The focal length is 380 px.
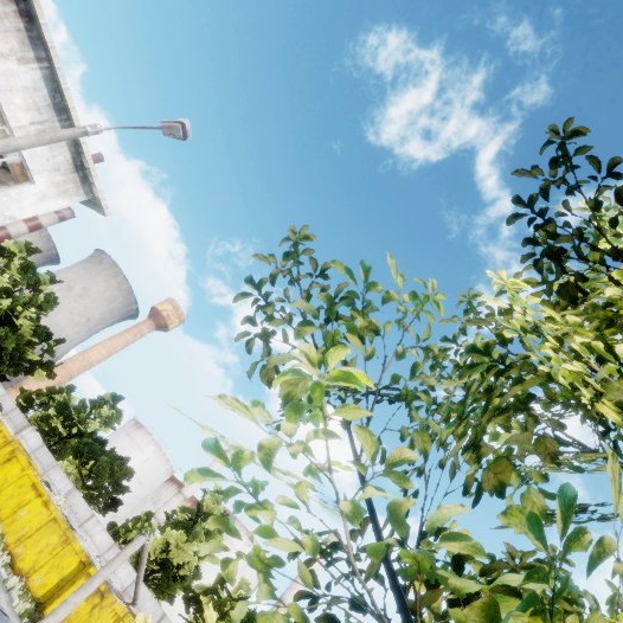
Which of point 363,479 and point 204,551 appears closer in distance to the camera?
point 204,551

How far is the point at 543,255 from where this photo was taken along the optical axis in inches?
140

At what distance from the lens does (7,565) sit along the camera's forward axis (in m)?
14.8

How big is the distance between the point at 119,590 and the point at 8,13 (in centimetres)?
2245

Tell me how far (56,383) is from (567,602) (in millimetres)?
90778

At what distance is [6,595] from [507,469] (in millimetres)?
19566

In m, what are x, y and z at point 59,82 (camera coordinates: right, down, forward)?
(-8.44, -7.62, 12.39)

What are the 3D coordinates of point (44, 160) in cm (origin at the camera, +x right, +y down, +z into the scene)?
(-955, -535, 1308)

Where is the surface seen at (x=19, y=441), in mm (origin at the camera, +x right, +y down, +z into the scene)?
(-22047, 9823, 26752)

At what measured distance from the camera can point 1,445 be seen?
2245cm

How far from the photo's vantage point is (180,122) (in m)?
9.69

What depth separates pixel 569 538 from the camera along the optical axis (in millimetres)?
1290

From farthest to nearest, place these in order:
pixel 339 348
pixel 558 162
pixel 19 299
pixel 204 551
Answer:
1. pixel 19 299
2. pixel 558 162
3. pixel 204 551
4. pixel 339 348

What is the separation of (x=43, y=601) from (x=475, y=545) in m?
21.6

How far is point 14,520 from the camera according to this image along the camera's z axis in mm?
17631

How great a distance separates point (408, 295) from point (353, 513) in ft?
5.25

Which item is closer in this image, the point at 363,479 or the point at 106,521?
the point at 363,479

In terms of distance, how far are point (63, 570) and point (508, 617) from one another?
21856 mm

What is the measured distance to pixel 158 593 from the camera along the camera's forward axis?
2515 cm

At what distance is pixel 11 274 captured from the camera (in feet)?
85.0

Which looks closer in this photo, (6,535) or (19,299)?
(6,535)

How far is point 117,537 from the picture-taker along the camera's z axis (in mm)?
32874

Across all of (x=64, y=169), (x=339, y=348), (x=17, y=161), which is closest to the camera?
(x=339, y=348)
